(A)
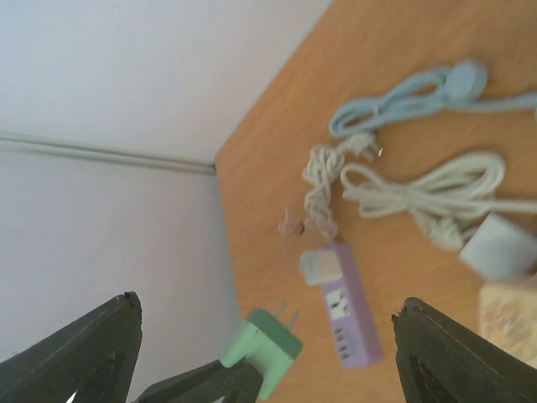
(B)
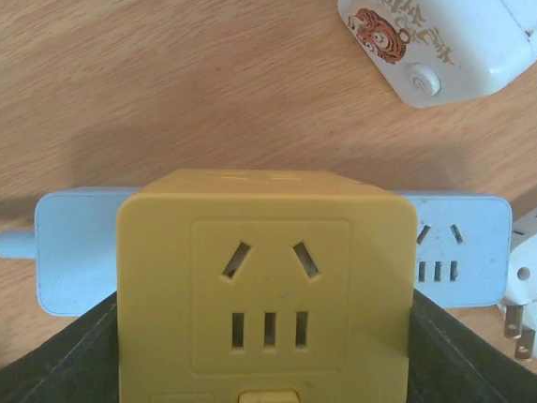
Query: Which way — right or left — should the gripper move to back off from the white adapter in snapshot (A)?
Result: left
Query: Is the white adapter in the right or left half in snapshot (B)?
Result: right
